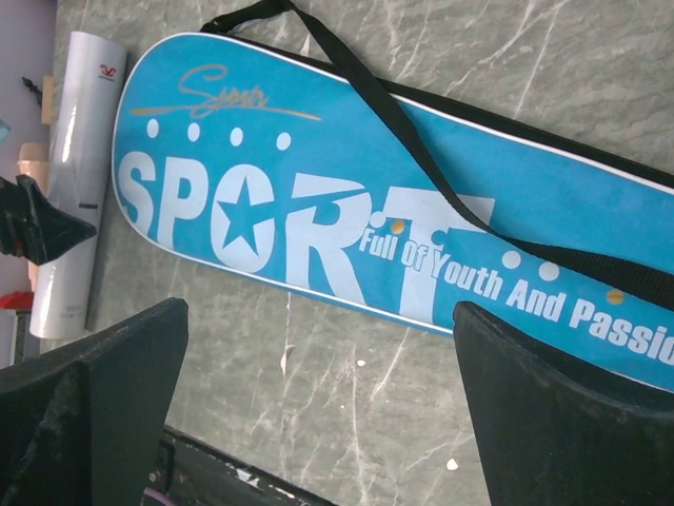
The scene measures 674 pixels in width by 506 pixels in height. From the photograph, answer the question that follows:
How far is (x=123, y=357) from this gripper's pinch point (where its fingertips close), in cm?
6.3

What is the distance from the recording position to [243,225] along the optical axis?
1.427ft

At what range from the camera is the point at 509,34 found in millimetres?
332

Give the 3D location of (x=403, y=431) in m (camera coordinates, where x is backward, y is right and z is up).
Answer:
(-0.377, 0.055, -0.147)

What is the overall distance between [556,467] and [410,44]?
36.3 cm

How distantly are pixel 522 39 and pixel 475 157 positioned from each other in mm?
94

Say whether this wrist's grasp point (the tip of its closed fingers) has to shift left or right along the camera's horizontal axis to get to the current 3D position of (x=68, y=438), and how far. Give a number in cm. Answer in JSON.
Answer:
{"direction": "left", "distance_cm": 4.3}

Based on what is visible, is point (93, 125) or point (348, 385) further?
point (93, 125)

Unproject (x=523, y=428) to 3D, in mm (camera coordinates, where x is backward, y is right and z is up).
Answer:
(-92, 38, -35)

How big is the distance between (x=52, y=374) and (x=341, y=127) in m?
0.33

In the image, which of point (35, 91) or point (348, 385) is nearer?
point (348, 385)

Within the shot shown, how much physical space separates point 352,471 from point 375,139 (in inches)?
11.28

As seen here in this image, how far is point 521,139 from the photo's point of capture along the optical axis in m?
0.31

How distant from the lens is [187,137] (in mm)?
482

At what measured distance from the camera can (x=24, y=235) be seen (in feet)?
1.60

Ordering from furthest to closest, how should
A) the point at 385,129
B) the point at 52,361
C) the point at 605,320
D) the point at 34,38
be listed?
1. the point at 34,38
2. the point at 385,129
3. the point at 605,320
4. the point at 52,361

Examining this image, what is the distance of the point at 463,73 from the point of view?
13.79 inches

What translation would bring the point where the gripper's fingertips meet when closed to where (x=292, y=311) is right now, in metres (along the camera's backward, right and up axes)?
(-0.292, -0.037, -0.038)

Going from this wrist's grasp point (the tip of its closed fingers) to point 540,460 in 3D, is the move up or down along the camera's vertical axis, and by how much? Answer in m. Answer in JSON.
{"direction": "down", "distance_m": 0.020}

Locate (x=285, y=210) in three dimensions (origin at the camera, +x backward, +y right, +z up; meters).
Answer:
(-0.404, -0.045, 0.038)

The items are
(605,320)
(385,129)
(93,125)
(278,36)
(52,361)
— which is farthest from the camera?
(93,125)

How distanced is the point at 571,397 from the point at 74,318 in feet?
2.16

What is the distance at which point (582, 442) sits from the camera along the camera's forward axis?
0.229 ft

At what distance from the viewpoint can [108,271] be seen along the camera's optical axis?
615mm

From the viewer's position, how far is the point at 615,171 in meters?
0.27

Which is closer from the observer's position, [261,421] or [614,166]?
[614,166]

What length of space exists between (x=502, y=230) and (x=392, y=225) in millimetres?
82
